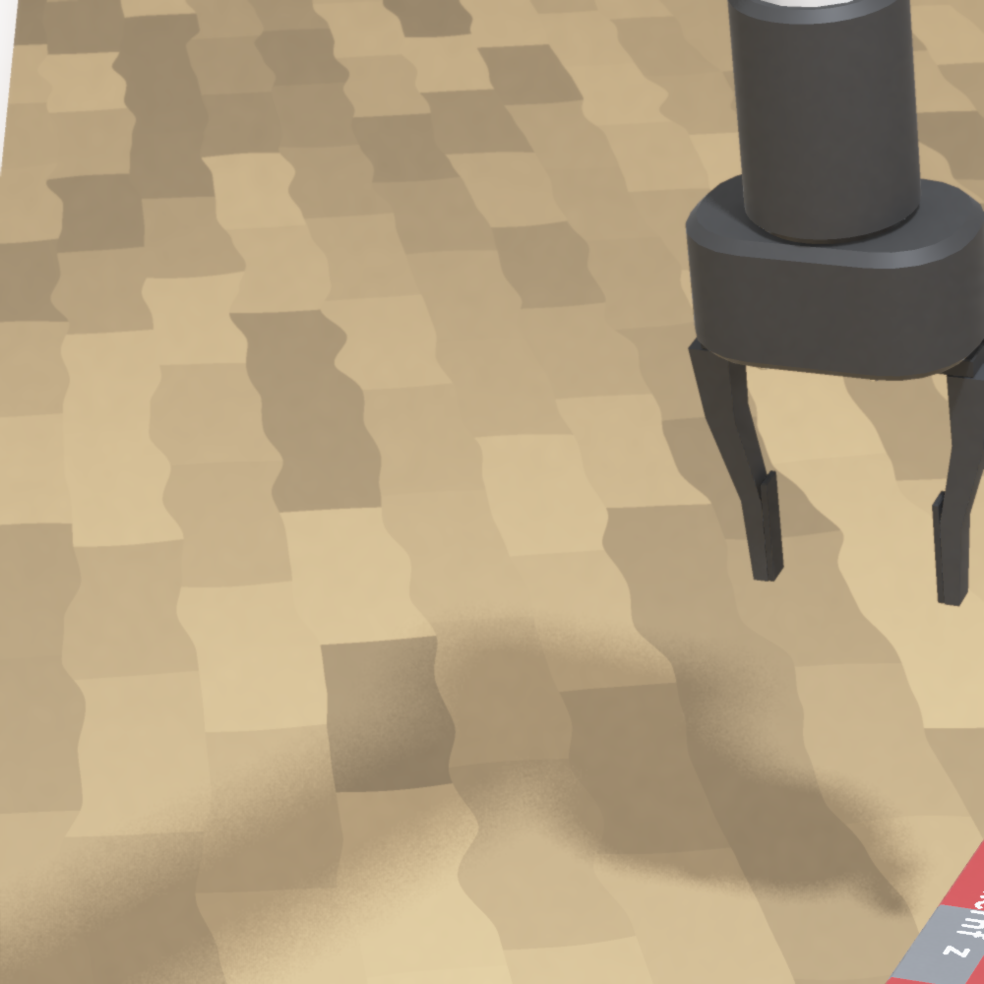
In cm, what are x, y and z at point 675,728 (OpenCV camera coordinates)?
(6.9, 8.8, 151.0)

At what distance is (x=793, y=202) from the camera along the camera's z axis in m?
1.16

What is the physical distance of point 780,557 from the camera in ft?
4.12

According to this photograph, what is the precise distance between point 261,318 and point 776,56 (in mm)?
898

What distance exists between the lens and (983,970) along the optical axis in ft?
2.39

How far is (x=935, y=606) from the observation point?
5.321 feet

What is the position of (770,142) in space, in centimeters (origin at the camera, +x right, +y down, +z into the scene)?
(8.0, -10.0, 115.2)

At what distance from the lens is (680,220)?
2162mm

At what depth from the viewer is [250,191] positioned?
7.341 feet

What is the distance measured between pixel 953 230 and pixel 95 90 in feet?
4.48

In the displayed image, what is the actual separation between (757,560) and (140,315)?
819 millimetres

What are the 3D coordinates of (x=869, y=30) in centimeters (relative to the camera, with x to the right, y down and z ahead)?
(10.6, -12.9, 113.2)

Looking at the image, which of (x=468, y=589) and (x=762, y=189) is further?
(x=468, y=589)

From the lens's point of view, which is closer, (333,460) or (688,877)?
(688,877)

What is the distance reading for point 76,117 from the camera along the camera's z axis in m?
2.40

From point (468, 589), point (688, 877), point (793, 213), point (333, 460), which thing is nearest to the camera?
point (793, 213)

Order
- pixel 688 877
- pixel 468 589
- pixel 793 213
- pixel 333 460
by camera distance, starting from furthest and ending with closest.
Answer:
pixel 333 460 → pixel 468 589 → pixel 688 877 → pixel 793 213

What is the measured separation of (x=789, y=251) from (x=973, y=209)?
0.185ft

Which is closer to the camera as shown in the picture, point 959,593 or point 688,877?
point 959,593

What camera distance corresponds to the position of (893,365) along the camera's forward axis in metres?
1.17

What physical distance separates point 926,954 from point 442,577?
0.94 meters

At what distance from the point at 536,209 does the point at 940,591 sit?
3.227 ft

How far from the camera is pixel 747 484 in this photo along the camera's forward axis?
123.9 cm
